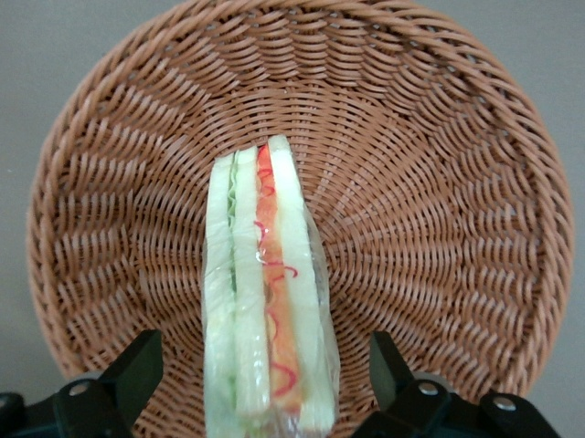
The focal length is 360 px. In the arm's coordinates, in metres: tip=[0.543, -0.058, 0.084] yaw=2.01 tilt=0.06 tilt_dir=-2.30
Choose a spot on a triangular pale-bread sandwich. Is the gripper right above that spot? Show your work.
Triangular pale-bread sandwich: pixel (266, 301)
Spot straight below the gripper: (268, 337)
Offset right in the image ≈ 0.002 m
Offset up in the image ≈ 0.023 m
Image right, in the arm's axes = (cos(yaw), sin(yaw)) = (cos(2.01), sin(2.01)) = (-0.425, 0.905)
Image up, in the arm's axes = (-sin(yaw), cos(yaw)) = (-0.905, -0.425)
Move = offset right × image right + offset up × image up = 0.002 × (-0.425, 0.905) + 0.023 × (-0.905, -0.425) = (-0.022, -0.008) m
Target = tip + move = (0.543, -0.058) + (-0.022, -0.008) = (0.521, -0.066) m
Length of the move = √((-0.022)² + (-0.008)²) = 0.023 m
Lined up (within 0.02 m)? 0.023 ≥ 0.02, so no
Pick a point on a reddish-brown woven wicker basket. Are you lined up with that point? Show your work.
Reddish-brown woven wicker basket: pixel (439, 182)
Spot straight below the gripper: (268, 337)
Offset right in the image ≈ 0.103 m
Offset up in the image ≈ 0.070 m
Image right, in the arm's axes = (cos(yaw), sin(yaw)) = (cos(2.01), sin(2.01)) = (-0.425, 0.905)
Image up, in the arm's axes = (-sin(yaw), cos(yaw)) = (-0.905, -0.425)
Move = offset right × image right + offset up × image up = 0.103 × (-0.425, 0.905) + 0.070 × (-0.905, -0.425) = (-0.107, 0.063) m
Target = tip + move = (0.543, -0.058) + (-0.107, 0.063) = (0.436, 0.005) m
Length of the move = √((-0.107)² + 0.063²) = 0.124 m
Lined up (within 0.02 m)? 0.124 ≥ 0.02, so no
